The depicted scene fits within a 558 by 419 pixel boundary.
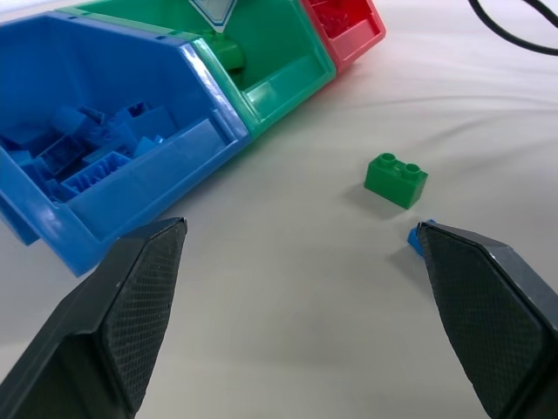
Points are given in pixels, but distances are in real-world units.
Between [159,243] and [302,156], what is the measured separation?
0.597 ft

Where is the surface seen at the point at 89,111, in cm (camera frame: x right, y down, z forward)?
(-14.1, -7.4, 25.2)

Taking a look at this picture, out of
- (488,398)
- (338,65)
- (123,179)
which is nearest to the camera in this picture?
(488,398)

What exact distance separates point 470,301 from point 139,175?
15.1 centimetres

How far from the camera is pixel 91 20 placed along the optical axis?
0.238 metres

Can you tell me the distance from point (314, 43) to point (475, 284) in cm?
25.3

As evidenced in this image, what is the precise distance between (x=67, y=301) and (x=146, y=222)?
0.113 meters

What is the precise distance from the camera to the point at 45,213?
0.479 ft

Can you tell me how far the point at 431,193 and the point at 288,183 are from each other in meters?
0.092

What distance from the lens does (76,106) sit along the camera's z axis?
251 millimetres

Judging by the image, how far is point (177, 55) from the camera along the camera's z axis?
20.4cm

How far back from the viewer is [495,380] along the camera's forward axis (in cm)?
6.7

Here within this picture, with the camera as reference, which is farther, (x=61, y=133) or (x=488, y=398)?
(x=61, y=133)

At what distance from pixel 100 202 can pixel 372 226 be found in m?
0.144

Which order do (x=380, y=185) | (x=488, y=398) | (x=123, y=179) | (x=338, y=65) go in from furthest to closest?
(x=338, y=65)
(x=380, y=185)
(x=123, y=179)
(x=488, y=398)

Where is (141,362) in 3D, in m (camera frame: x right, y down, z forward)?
(-0.028, 0.031, 0.069)

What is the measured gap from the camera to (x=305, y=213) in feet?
0.687

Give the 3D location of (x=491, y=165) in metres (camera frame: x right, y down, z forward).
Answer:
(0.146, -0.031, 0.233)

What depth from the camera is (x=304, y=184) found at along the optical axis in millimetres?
228

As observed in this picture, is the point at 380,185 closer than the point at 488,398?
No

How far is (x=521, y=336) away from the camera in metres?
0.061

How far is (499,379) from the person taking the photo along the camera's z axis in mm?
66

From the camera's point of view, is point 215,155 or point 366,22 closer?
point 215,155
